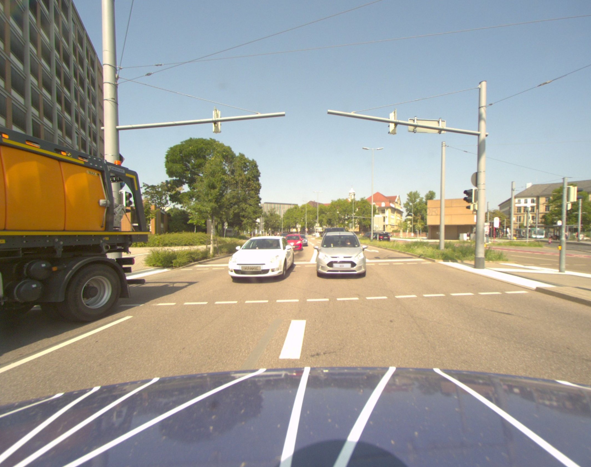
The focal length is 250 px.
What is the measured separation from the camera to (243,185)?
46.7 metres

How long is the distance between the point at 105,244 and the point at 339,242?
7.38m

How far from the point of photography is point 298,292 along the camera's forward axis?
7105mm

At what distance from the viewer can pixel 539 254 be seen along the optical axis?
55.9 feet

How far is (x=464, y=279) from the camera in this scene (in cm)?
812

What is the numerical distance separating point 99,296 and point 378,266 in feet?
33.4

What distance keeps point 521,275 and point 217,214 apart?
16.3m

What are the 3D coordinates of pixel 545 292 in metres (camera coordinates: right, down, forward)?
(6.54, 1.53, 6.17)

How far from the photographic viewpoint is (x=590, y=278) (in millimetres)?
8195

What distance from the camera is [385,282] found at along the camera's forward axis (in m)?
8.03

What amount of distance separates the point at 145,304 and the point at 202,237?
2428 centimetres

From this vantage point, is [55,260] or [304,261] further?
[304,261]

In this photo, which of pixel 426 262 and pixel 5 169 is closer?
pixel 5 169

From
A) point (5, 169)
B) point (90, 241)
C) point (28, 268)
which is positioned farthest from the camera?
point (90, 241)

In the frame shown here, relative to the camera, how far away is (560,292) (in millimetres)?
6129

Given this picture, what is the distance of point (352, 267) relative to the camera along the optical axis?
28.2 ft

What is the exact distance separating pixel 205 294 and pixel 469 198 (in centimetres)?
1020

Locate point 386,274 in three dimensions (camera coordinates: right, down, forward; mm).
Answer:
(3531, 1586, 9480)

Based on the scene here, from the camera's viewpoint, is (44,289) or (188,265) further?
(188,265)

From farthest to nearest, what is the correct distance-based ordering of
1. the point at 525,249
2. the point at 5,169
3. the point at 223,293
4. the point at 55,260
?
the point at 525,249
the point at 223,293
the point at 55,260
the point at 5,169

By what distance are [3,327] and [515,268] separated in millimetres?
16569

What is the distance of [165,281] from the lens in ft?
31.5

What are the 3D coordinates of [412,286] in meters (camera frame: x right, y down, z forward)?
(3.57, 1.60, 7.42)
